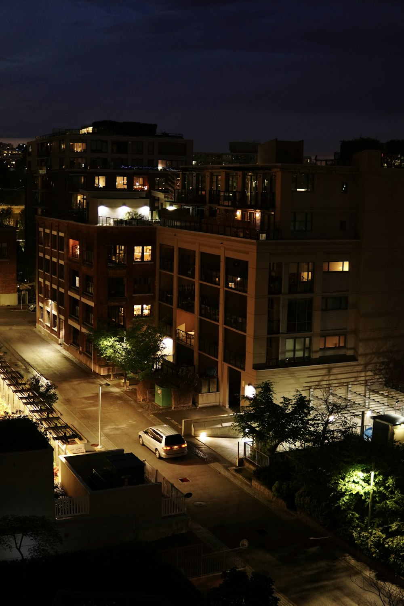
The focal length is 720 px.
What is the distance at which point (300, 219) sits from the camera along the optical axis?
55125 mm

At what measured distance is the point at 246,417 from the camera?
142 feet

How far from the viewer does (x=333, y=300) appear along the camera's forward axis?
182ft

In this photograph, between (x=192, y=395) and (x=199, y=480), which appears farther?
(x=192, y=395)

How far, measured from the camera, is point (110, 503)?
31766mm

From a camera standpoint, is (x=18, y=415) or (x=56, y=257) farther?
(x=56, y=257)

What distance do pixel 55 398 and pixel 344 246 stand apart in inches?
962

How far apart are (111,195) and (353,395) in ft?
100

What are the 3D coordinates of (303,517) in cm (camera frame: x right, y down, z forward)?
(517, 1092, 3647)

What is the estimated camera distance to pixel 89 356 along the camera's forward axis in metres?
67.1

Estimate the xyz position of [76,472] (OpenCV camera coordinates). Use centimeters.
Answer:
(-586, 791, 3338)

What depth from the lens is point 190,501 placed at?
38.8 m

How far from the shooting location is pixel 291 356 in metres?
53.7

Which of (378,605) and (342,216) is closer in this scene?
(378,605)

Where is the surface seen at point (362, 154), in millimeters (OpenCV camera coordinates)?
(12452, -11512, 55594)

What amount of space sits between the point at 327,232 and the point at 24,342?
1474 inches

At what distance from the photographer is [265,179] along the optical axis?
55.9 metres

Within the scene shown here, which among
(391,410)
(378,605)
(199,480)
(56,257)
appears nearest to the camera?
(378,605)

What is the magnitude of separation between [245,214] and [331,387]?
15679 mm

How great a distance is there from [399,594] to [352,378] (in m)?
27.7

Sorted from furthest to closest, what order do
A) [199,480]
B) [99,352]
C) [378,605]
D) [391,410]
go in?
[99,352] > [391,410] > [199,480] > [378,605]

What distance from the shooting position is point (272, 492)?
39.0 m

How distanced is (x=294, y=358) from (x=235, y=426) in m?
10.00
